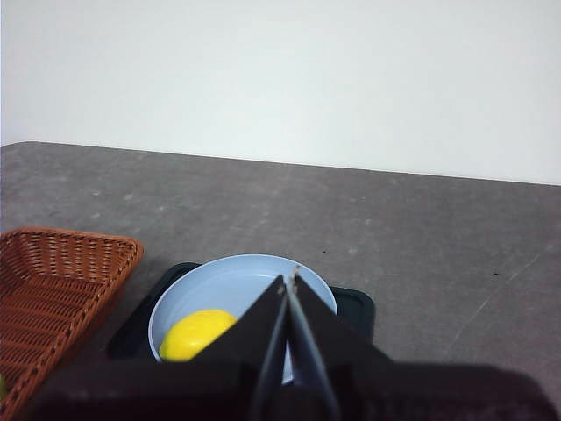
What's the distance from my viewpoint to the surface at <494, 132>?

The z-distance from the camera to the surface at <494, 132> is 70.3 centimetres.

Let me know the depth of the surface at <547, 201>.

From where the picture was taken, the surface at <547, 201> is about 67.1 centimetres away.

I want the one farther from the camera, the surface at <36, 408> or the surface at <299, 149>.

For the surface at <36, 408> versus the surface at <299, 149>, the deeper object is the surface at <299, 149>.

